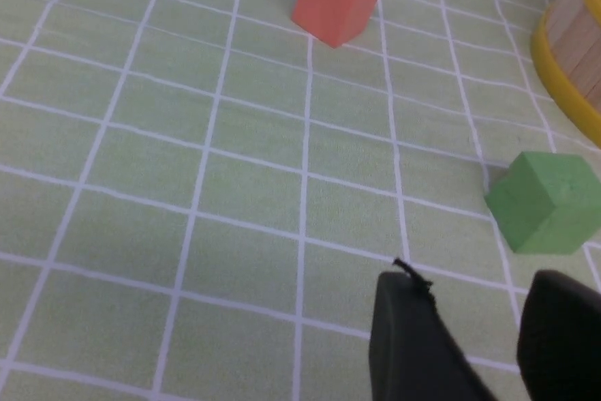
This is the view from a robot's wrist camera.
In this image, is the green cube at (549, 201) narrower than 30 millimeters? no
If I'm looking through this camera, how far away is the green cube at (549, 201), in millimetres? 269 millimeters.
